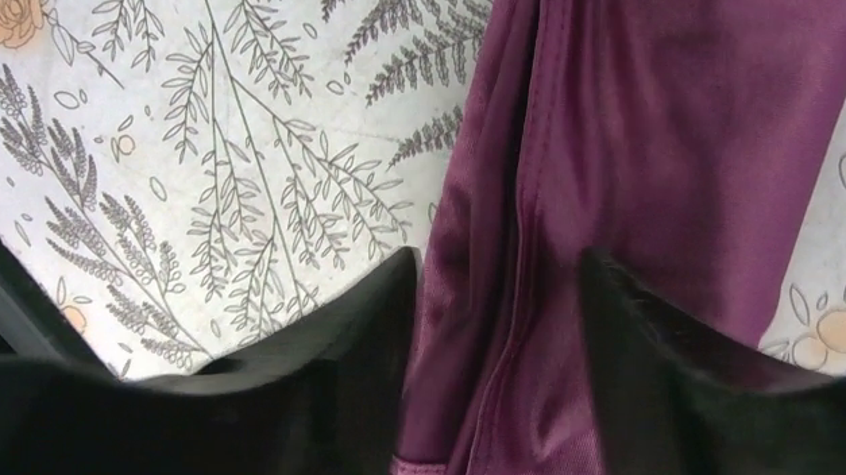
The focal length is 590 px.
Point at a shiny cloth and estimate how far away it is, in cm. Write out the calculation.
Pixel: (668, 58)
Endpoints: (467, 103), (801, 223)
Size in the image = √((801 − 467)² + (223 − 103)²) = 355 px
Real size ≈ 8.8 cm
Distance from the camera = focal length × real size / size in the image = 590 × 8.8 / 355 = 14.6 cm
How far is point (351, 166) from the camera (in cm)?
16.5
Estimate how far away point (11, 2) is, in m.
0.176
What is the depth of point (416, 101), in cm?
15.8
